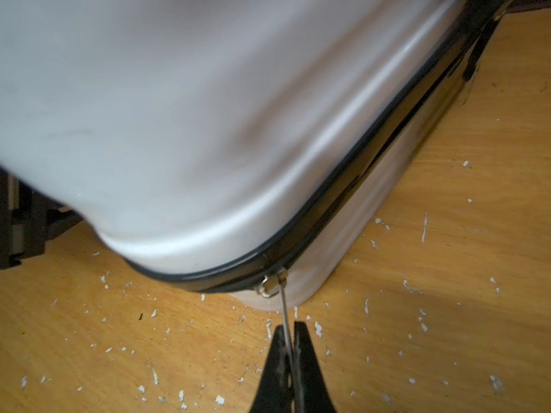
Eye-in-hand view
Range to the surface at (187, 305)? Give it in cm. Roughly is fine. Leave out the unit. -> 25
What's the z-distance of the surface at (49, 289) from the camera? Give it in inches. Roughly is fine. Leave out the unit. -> 13
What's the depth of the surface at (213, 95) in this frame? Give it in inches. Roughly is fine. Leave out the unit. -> 2
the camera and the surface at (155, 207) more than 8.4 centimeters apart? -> No
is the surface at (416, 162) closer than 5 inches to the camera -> No
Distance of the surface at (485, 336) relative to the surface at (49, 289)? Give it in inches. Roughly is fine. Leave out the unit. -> 19
